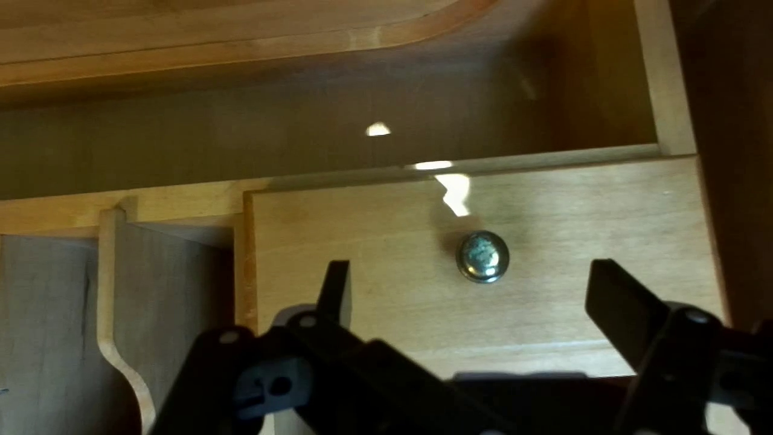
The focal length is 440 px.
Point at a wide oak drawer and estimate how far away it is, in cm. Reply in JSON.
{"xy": [416, 260], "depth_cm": 19.5}
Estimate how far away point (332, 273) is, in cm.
14.2
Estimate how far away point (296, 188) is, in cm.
21.1
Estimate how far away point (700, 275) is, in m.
0.192
